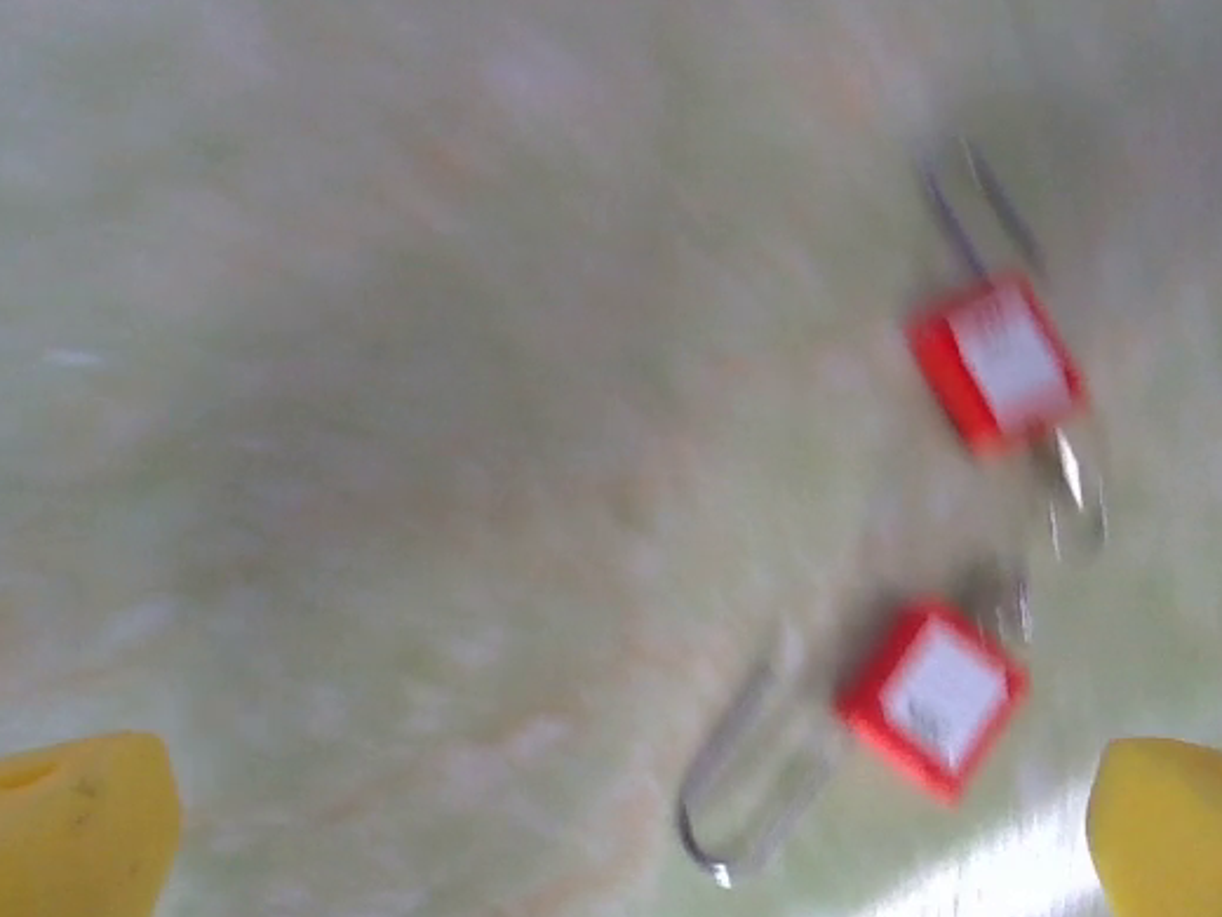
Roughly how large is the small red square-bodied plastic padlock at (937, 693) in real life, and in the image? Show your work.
Real size ≈ 4.5 cm
Edges: (891, 757), (981, 634)
Size in pixels = √((981 - 891)² + (757 - 634)²) = 152 px
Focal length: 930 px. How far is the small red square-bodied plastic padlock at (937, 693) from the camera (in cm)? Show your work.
Distance = focal length · real size / size in pixels = 930 · 4.5 / 152 = 27.5 cm
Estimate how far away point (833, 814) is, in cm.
27.7
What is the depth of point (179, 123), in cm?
31.2
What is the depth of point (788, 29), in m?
0.339
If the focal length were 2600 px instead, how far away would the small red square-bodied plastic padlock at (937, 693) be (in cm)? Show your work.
Distance = focal length · real size / size in pixels = 2600 · 4.5 / 152 = 77.0 cm
